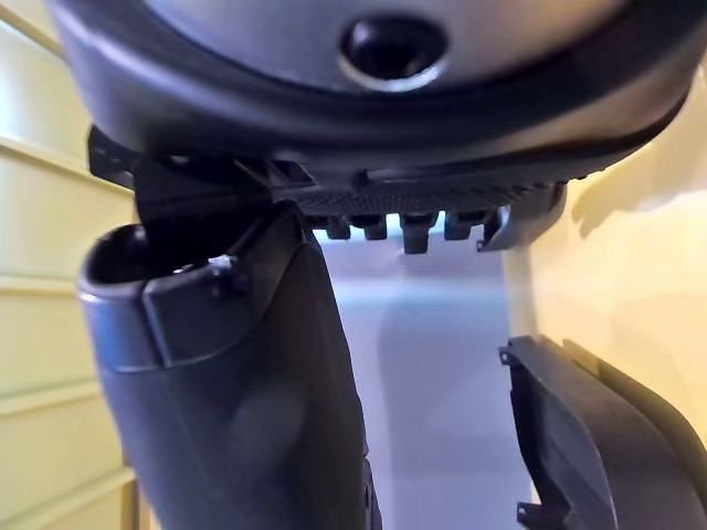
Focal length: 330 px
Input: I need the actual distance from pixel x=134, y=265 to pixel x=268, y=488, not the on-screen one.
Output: About 5.1 cm, straight-line.
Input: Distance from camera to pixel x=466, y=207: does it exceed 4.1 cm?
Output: Yes
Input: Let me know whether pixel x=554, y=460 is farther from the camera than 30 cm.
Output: No
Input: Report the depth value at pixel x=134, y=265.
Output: Close to 6.6 cm.
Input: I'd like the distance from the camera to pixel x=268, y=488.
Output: 6.4 cm from the camera.
